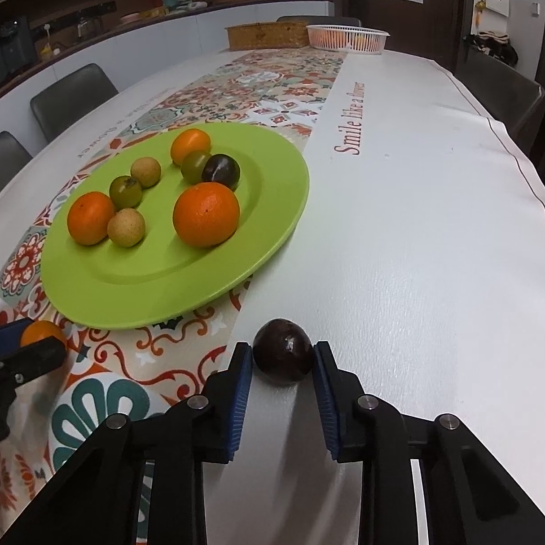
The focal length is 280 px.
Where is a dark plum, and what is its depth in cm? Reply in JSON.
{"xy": [283, 356], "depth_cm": 11.0}
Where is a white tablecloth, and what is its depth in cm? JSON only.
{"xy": [435, 258], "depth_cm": 15.8}
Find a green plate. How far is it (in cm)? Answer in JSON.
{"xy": [134, 290], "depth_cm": 14.0}
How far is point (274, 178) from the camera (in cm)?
18.4
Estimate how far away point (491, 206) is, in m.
0.19
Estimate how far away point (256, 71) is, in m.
0.45
